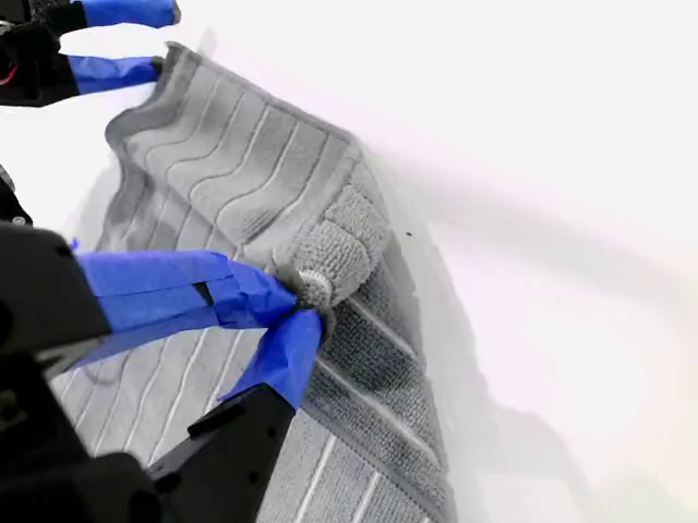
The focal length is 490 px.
> am i right that the surface at [659, 423] is further from camera than the towel near [229, 163]
No
> Depth reading at the surface at [419, 489]? Round it. Write numbers in words.
Sixteen centimetres
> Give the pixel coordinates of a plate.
Plate not found
